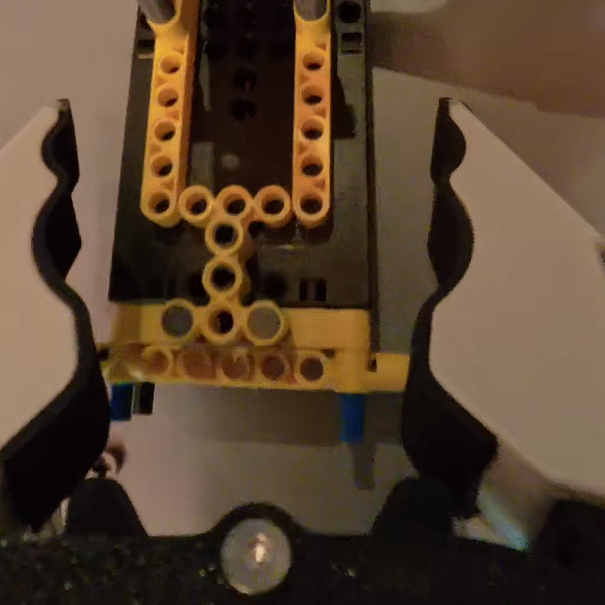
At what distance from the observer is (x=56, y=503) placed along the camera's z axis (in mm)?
76

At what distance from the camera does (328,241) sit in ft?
0.424

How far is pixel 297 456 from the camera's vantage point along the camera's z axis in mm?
163

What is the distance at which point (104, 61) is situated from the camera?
0.167m

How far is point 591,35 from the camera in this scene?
6.17 inches

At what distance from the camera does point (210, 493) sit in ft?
0.540

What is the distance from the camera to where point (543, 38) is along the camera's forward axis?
0.518 ft

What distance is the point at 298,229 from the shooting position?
0.129 m

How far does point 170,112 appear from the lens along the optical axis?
123 mm
